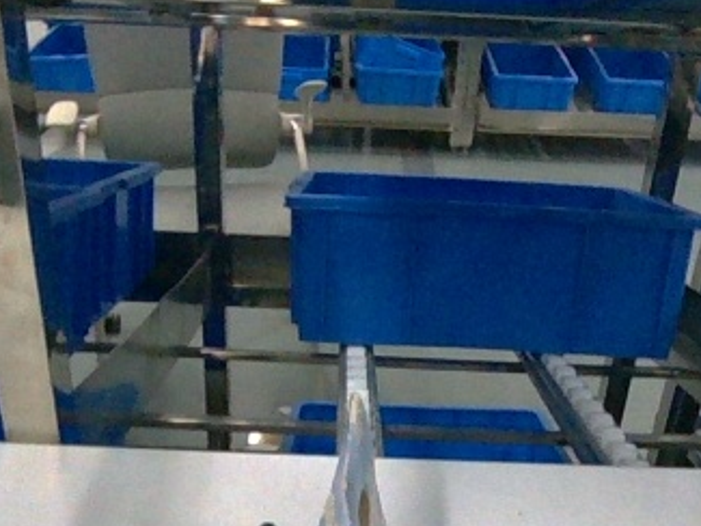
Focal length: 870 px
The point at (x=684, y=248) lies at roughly 96.4 cm from the camera.
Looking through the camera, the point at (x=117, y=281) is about 107.8 cm away.
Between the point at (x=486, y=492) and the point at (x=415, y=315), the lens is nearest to the point at (x=486, y=492).
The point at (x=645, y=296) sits 98.0 cm from the camera.
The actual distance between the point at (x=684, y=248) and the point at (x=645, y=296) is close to 6.7 cm.
